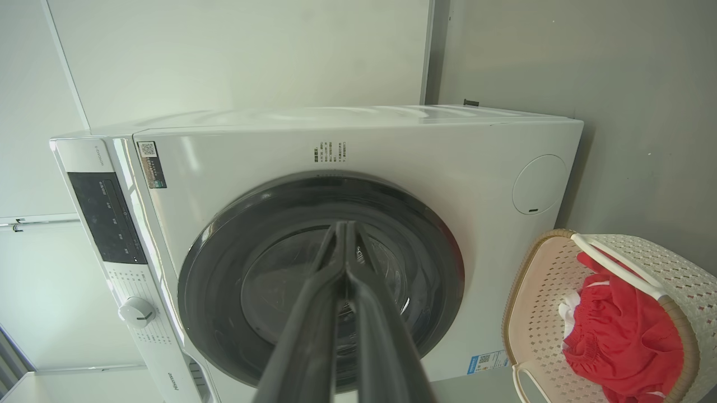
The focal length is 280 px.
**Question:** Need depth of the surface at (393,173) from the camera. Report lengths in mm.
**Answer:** I'd estimate 415 mm.

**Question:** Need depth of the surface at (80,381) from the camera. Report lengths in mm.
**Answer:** I'd estimate 1074 mm.

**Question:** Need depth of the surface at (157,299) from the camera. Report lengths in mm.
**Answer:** I'd estimate 419 mm.

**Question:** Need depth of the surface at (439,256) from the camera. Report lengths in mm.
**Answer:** I'd estimate 464 mm.

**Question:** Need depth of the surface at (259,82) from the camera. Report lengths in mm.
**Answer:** I'd estimate 849 mm.

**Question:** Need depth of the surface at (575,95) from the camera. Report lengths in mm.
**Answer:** I'd estimate 486 mm.

